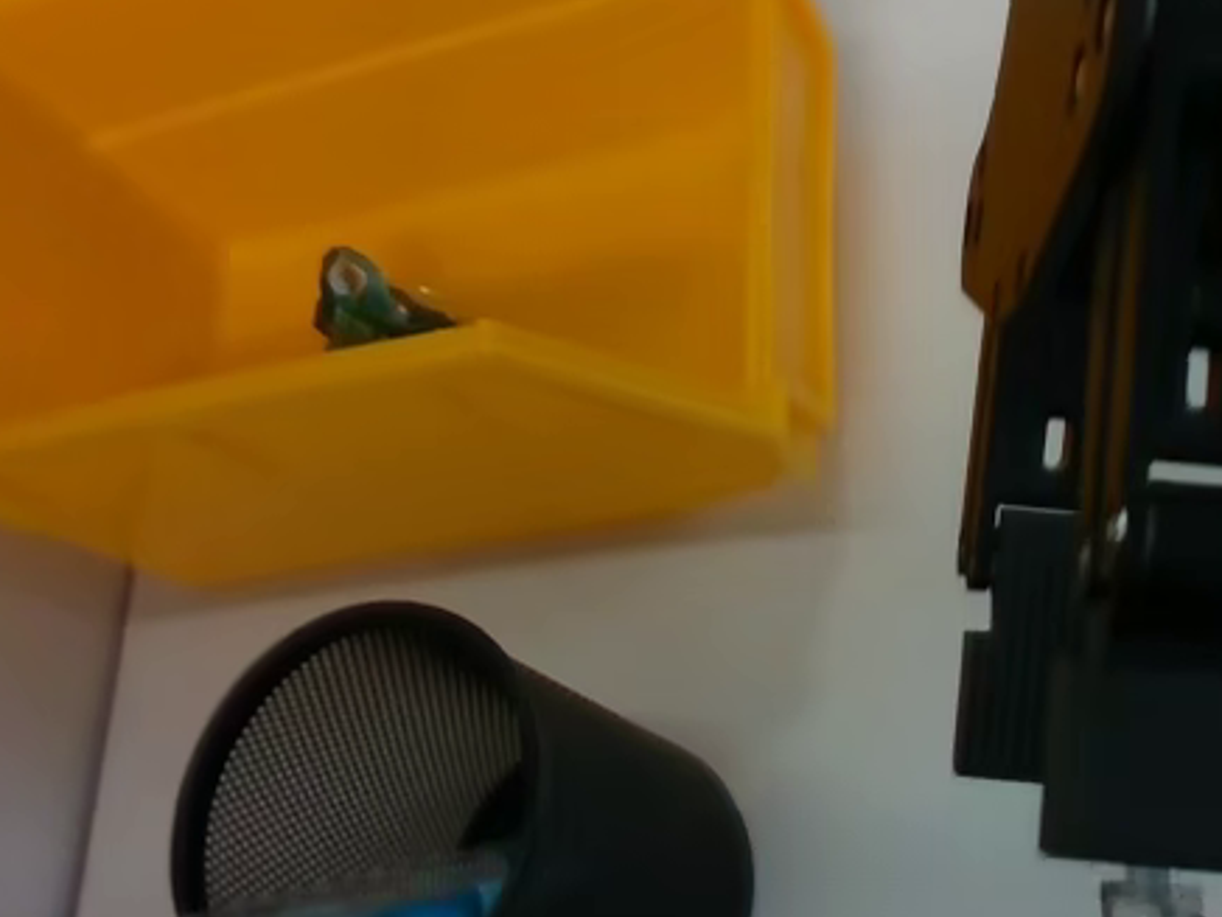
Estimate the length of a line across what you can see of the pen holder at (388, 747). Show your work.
Physical size ≈ 12.7 cm
Edges: (179, 799), (751, 862)
Size in the image = √((751 - 179)² + (862 - 799)²) = 575 px
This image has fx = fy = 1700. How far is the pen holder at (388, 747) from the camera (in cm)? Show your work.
Depth = focal length × physical size / size in the image = 1700 × 12.7 / 575 = 37.5 cm
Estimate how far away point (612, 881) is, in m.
0.336
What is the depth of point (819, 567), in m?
0.419
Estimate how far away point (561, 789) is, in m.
0.318
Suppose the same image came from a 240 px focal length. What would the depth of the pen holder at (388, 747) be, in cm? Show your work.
Depth = focal length × physical size / size in the image = 240 × 12.7 / 575 = 5.3 cm
